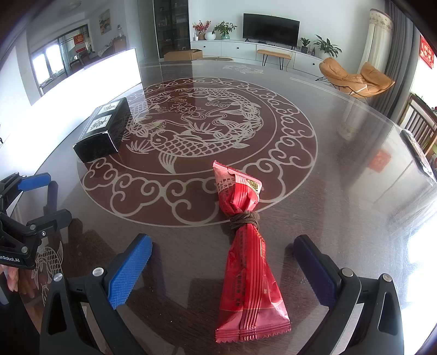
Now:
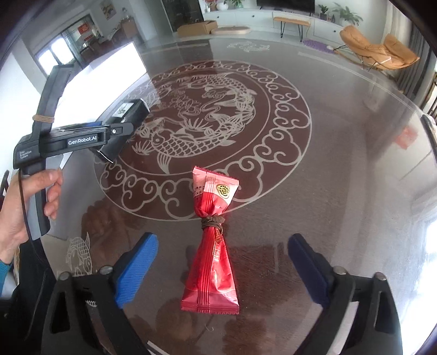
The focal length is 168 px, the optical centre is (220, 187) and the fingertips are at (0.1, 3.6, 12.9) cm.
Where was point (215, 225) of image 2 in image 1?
[253, 221]
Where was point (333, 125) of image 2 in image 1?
[334, 137]
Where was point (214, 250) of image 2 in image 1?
[262, 249]
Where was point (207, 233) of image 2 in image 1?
[248, 231]
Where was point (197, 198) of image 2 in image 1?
[227, 191]
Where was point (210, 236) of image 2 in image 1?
[252, 234]
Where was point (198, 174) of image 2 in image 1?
[220, 168]
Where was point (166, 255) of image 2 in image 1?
[177, 267]
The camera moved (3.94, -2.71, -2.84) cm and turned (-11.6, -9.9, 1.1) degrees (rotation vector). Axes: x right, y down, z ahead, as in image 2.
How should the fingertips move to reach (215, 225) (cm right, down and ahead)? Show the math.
Same point in image 1: (253, 221)
Lens distortion: small
With the camera's turn undone = (253, 221) rotated by (11.6, 9.9, -1.1) degrees = (284, 186)
Disparity in x = 284 − 215 = 69 px
Pixels from centre = 284 − 220 = 64 px
Depth = (focal length × move right − pixels from centre × move ahead) / disparity = (168 × 3.94 − 64 × (-2.84)) / 69 = (661.92 − (-181.76)) / 69 = 843.68 / 69 = 12.2 cm
Right of the camera = (x − centre x) × depth / focal length = (215 − 220) × 12.2 / 168 = -0.4 cm
Down from the camera = (y − centre y) × depth / focal length = (225 − 187) × 12.2 / 168 = 2.8 cm
From the fingertips = (right, down, depth) − fingertips = (-0.4, 2.8, 12.2) − (0.1, 3.6, 12.9) = (-0.5, -0.8, -0.7) cm
Between the fingers? maybe
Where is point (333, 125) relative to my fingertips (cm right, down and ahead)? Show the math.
Same point in image 1: (334, 137)
Lens distortion: too large to triangulate
Depth by eye ≈ 16.7 cm
Right of the camera ≈ 14.4 cm
Down from the camera ≈ -7.9 cm
From the fingertips = (right, down, depth) − fingertips = (14.4, -7.9, 16.7) − (0.1, 3.6, 12.9) = (14.3, -11.5, 3.8) cm
Between the fingers? no
